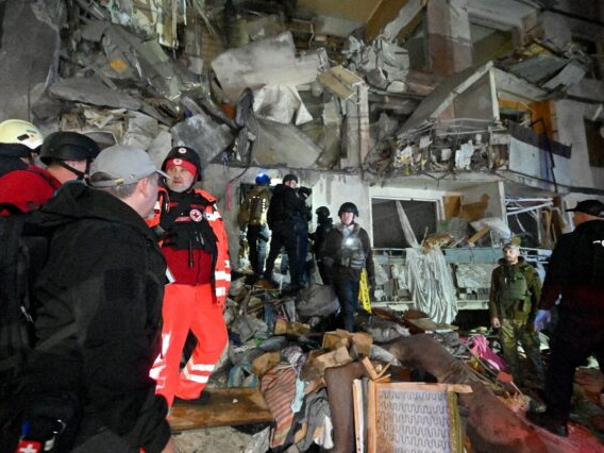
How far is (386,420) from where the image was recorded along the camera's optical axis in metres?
3.48

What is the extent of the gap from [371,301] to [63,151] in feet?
25.2

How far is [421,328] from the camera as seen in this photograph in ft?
19.4

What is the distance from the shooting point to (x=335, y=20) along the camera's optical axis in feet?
49.3

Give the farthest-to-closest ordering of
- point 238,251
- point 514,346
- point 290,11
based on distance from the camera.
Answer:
point 290,11, point 238,251, point 514,346

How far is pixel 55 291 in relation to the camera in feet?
3.81

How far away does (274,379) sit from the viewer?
12.9 ft

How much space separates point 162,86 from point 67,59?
1787mm

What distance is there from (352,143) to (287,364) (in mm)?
7707

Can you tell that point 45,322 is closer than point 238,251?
Yes

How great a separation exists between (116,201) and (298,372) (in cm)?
333

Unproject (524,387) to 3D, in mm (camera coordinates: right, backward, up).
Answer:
(3466, -5166, -2505)

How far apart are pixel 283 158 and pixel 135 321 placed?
881cm

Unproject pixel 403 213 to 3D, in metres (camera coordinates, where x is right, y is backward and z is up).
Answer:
(3.37, -10.99, 0.44)

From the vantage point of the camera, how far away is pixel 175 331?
273 centimetres

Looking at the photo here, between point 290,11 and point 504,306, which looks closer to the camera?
point 504,306

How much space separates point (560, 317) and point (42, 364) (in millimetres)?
4585

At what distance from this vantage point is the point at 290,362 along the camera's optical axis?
4.22m

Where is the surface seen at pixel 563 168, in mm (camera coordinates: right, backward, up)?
(9173, -11680, 2037)

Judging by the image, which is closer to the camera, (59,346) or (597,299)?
(59,346)

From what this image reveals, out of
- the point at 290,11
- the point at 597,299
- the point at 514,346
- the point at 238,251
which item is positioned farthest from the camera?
the point at 290,11

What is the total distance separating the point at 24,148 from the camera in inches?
104

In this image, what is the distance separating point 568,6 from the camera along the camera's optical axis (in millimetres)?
14634
